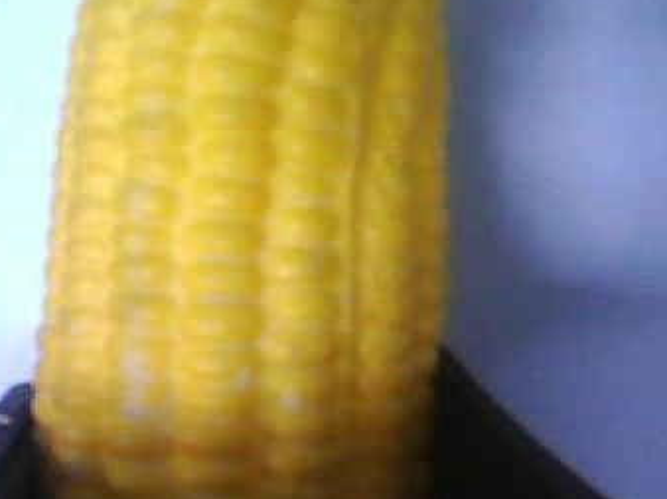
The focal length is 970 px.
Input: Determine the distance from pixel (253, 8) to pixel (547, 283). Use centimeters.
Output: approximately 6.2 cm
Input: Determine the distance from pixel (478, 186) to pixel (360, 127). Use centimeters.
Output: approximately 4.1 cm
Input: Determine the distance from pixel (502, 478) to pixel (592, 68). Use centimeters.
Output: approximately 6.2 cm
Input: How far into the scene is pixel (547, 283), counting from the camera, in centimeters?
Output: approximately 13.6 cm
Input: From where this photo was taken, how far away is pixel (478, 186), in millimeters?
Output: approximately 137 mm
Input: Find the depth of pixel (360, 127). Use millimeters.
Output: approximately 100 mm
